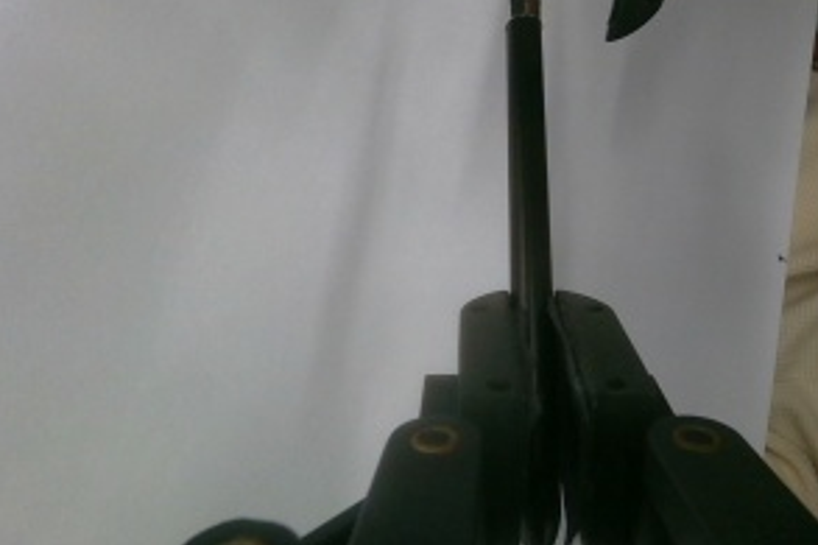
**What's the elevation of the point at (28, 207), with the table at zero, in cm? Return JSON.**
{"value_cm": 0.0}

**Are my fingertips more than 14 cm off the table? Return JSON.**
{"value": false}

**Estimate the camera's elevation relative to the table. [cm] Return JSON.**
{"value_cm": 16.6}

